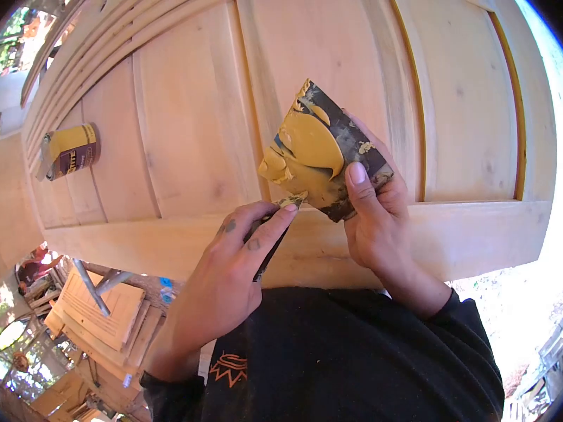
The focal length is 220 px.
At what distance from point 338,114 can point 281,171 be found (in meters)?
0.082

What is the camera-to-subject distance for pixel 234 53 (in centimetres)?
23.4

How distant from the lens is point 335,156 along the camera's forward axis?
0.173 metres

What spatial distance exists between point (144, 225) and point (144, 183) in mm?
96

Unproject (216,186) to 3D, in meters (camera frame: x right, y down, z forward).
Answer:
(-0.096, -0.036, 0.313)

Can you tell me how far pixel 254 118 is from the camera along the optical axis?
0.265m

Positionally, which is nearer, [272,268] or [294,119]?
[294,119]

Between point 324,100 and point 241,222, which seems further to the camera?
point 241,222

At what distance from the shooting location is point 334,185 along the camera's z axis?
0.637ft

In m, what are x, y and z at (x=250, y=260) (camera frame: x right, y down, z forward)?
(-0.024, 0.038, 0.164)

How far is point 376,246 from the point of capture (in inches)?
6.29

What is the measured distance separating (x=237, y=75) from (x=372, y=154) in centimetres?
20.8

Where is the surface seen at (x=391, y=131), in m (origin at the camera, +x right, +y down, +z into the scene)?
(0.137, -0.100, 0.232)

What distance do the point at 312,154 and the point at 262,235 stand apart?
81 mm

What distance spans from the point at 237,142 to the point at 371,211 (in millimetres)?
200

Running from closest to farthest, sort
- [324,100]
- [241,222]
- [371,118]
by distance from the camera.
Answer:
[324,100] → [241,222] → [371,118]

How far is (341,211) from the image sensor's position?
209 millimetres

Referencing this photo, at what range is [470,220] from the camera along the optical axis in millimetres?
233

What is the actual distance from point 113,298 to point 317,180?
2661mm

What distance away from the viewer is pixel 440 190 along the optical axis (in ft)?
0.792

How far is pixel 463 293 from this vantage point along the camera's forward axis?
1197mm

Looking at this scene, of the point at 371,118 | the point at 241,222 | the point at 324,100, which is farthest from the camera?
the point at 371,118
